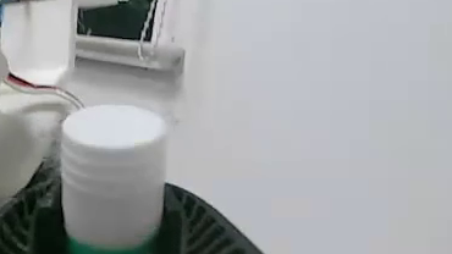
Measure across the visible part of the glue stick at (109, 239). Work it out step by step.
Physical size ≈ 1.7 cm
Edge pixels: (69, 239), (153, 239)
Size in pixels = 153 - 69 = 84 px
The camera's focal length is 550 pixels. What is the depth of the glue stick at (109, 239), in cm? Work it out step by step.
Distance = focal length · physical size / size in pixels = 550 · 1.7 / 84 = 11.1 cm
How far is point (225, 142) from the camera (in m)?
0.610
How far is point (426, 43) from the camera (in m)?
0.472
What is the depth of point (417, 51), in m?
0.477
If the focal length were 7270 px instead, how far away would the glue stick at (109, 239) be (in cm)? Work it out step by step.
Distance = focal length · physical size / size in pixels = 7270 · 1.7 / 84 = 147.1 cm
